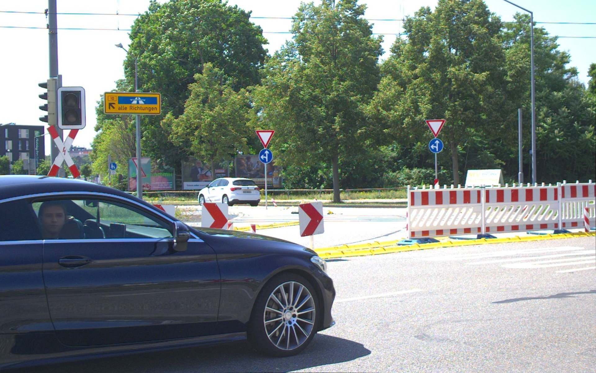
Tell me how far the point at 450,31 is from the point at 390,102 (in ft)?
15.9

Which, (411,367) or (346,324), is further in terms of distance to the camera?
(346,324)

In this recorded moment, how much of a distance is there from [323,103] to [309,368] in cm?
5280

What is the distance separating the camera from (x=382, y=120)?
194 feet

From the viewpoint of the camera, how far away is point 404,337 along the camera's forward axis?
927 cm

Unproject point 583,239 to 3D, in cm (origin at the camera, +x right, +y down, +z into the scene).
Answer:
(577, 113, 2132)

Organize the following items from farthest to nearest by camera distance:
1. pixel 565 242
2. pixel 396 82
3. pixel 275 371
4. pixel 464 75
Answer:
pixel 396 82 → pixel 464 75 → pixel 565 242 → pixel 275 371

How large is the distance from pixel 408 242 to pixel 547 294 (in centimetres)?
720

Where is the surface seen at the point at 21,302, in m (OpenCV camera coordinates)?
(-1.74, 0.75, 6.72)

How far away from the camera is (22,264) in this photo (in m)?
6.73

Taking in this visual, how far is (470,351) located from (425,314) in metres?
1.93

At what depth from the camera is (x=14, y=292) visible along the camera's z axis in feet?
21.8

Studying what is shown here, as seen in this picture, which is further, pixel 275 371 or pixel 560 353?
pixel 560 353

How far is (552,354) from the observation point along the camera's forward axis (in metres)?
8.37

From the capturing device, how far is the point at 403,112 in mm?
55144

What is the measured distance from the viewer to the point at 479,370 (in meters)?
7.79

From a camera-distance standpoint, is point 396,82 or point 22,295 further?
point 396,82

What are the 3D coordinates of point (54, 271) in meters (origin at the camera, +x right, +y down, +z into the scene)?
(-1.56, 0.57, 6.85)

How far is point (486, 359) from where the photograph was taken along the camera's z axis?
828 cm

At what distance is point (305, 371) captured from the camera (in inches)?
306

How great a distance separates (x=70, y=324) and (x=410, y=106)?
161 feet

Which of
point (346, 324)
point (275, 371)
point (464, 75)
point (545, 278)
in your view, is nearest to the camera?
point (275, 371)

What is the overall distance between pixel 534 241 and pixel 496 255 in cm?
347
